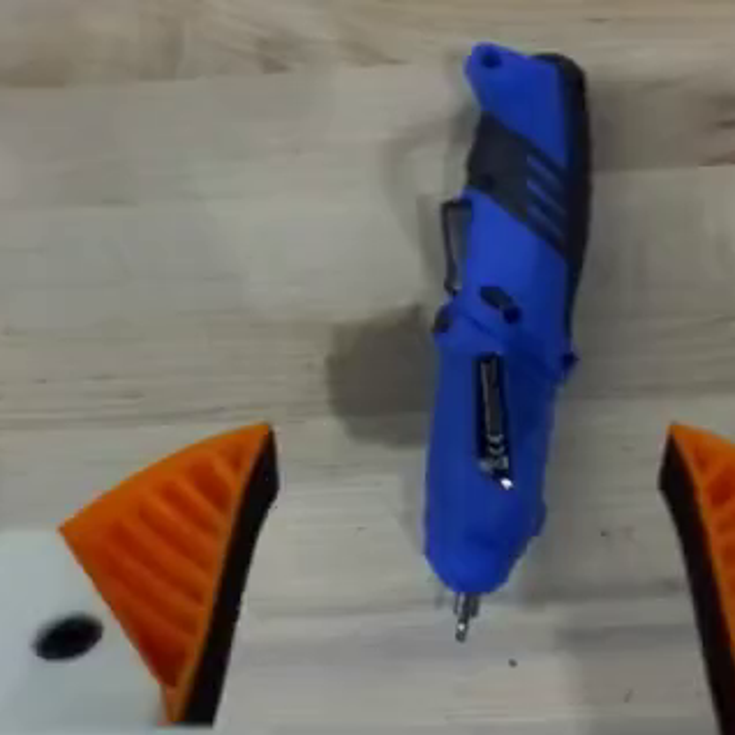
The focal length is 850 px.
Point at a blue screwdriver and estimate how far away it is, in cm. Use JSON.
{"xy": [514, 220], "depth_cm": 30.7}
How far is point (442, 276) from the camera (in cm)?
34.8
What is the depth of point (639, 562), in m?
0.373
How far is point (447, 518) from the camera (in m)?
0.327
